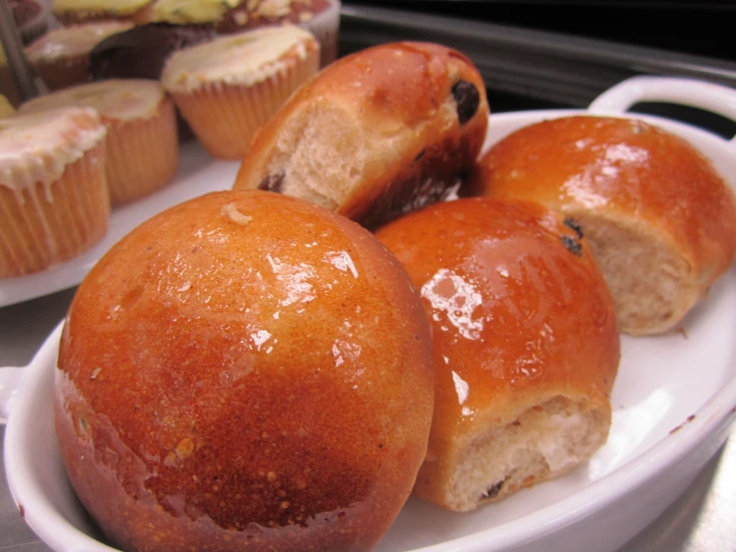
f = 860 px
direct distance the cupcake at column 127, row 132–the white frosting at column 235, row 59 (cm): 6.0
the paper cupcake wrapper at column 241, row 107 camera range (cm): 38.5
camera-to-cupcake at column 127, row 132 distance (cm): 35.9
